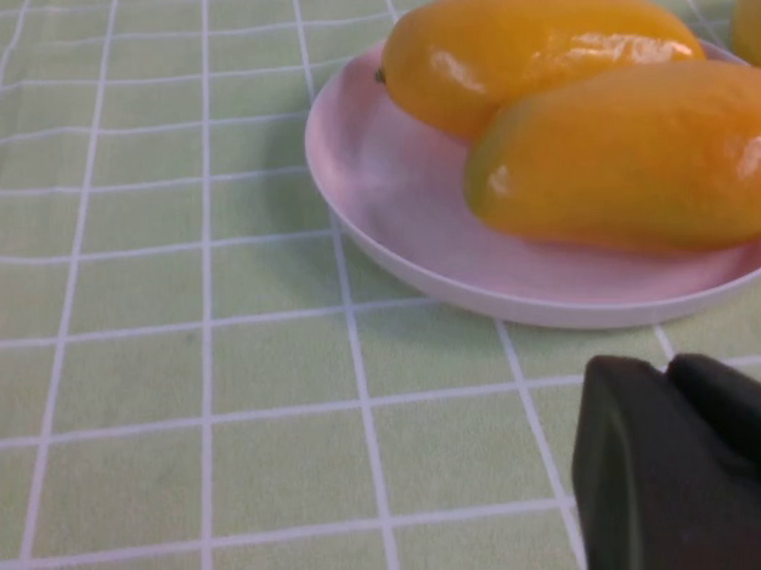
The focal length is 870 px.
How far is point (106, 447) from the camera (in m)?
0.260
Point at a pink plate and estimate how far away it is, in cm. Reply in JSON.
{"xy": [386, 172], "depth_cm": 34.7}
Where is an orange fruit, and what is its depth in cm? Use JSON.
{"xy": [482, 47], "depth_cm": 31.7}
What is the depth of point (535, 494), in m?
0.241
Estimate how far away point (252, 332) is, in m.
0.291
